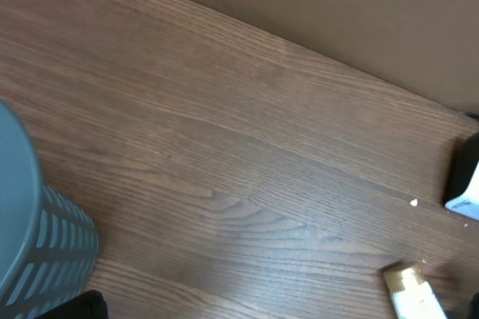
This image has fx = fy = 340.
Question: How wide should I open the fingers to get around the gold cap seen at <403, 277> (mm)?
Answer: Probably around 45 millimetres.

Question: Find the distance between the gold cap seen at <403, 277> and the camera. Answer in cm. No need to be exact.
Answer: 44 centimetres.

